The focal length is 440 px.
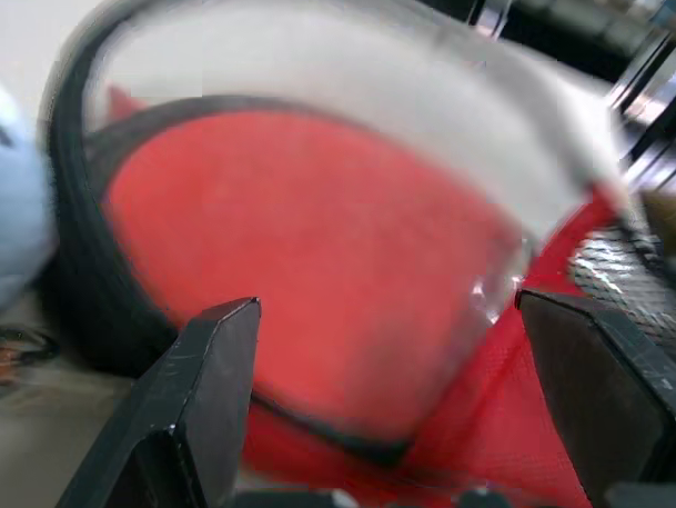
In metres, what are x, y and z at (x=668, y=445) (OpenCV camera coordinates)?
(0.046, 0.027, 0.058)

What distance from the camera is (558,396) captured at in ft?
0.28

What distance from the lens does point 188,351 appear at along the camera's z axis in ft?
0.23

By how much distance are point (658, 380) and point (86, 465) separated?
0.08 m

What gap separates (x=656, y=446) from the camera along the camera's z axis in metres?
0.06

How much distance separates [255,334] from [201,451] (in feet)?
0.11

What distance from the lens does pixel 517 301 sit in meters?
0.11

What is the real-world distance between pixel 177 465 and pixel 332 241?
0.12 meters

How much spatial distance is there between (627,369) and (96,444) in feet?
0.26

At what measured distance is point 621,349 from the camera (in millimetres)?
69

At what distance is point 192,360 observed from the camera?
0.07 metres

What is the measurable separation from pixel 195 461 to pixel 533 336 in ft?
0.25

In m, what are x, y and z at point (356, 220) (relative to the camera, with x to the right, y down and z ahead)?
(0.008, -0.014, 0.186)

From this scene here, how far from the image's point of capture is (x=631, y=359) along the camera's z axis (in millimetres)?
66

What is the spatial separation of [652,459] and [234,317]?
72 millimetres

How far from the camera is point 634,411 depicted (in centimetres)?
6.4

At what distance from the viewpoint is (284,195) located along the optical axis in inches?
7.22

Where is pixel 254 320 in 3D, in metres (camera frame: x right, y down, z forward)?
(-0.019, 0.015, 0.097)
